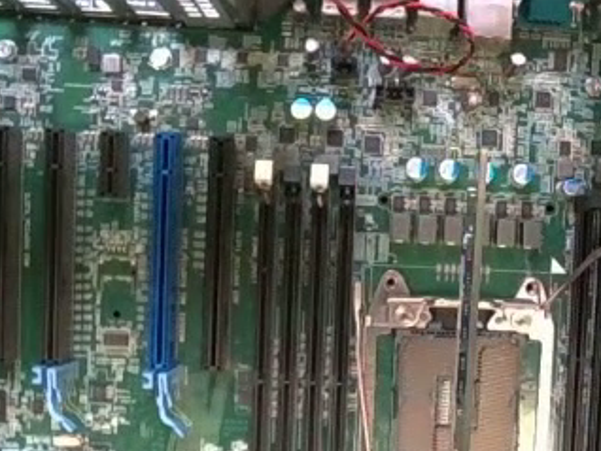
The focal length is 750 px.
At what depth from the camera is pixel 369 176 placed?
0.295 m

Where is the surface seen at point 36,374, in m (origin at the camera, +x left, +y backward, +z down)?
(0.102, -0.301, 0.059)

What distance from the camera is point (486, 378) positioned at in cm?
28.7

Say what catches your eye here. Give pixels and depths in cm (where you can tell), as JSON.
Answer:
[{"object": "processor socket", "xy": [424, 399], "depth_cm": 28.8}, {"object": "ram", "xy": [463, 323]}]

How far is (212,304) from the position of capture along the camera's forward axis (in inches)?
11.34

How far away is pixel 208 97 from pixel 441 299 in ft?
0.394

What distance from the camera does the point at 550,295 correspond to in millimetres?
288

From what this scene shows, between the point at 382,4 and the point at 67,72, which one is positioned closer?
the point at 382,4

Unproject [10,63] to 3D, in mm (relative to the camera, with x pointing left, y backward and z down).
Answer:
(110, -307, -62)

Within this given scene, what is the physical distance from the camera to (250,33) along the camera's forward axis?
302 millimetres

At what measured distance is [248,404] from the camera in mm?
295

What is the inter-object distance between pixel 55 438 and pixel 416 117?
7.49 inches

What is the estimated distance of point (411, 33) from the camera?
11.55 inches

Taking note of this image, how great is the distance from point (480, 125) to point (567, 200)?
0.046 m

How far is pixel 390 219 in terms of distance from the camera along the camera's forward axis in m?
0.294

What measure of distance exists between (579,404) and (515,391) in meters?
0.026

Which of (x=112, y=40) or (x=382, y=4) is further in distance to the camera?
(x=112, y=40)

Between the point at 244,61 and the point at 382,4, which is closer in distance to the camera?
the point at 382,4
